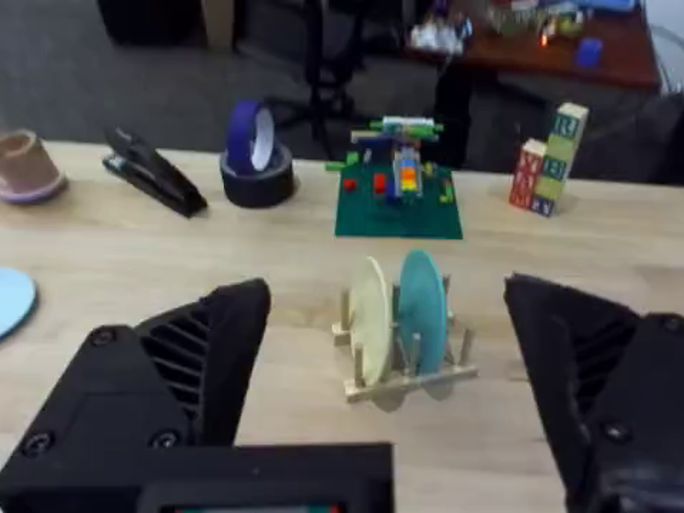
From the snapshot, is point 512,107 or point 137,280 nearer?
point 137,280

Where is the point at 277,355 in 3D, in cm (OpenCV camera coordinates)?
(-6.3, 9.7, 52.0)

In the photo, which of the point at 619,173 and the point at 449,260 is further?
the point at 619,173

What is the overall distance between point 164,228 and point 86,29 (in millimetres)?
3538

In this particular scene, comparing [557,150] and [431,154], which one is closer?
[557,150]

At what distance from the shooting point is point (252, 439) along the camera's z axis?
1.502 feet

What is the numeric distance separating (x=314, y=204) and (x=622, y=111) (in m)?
2.61

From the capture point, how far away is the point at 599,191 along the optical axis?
71.5cm

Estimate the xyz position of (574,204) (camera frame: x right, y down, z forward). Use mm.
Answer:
(322, -72, 697)

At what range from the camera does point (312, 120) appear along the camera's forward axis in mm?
2367

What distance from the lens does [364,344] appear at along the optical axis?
18.82 inches

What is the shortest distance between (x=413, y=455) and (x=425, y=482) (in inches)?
0.95

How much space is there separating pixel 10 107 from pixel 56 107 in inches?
8.95

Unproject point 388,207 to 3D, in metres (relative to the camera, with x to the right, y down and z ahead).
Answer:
(0.062, -0.065, 0.687)

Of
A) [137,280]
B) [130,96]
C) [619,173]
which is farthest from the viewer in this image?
[130,96]

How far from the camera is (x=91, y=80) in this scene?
297.6 centimetres

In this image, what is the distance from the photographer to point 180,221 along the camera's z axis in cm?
67.2

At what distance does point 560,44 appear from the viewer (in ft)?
4.58

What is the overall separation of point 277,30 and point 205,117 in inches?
31.64

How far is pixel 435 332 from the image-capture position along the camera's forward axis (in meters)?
0.43

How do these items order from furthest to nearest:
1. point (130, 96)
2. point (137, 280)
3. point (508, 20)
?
point (130, 96) → point (508, 20) → point (137, 280)

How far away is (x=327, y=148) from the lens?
2.35 m

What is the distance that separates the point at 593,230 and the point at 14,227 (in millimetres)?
724
